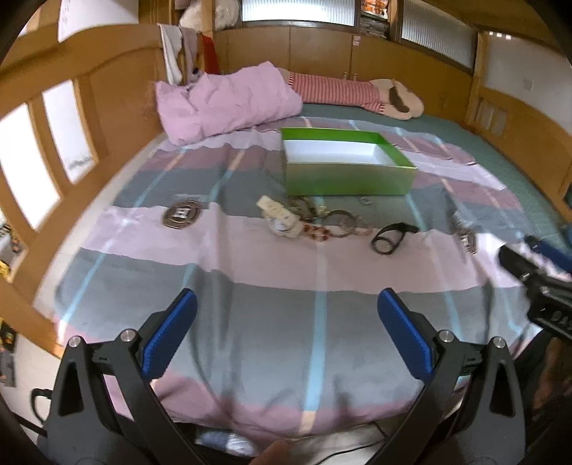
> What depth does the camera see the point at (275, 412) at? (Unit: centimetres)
About 16.7 centimetres
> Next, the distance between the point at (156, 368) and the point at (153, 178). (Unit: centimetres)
About 53.5 centimetres
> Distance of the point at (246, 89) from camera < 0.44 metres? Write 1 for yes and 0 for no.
0
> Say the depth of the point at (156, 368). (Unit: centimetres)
About 5.9 centimetres
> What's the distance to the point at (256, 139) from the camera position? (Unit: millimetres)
About 628 millimetres
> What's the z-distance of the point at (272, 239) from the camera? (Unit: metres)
About 0.344 metres
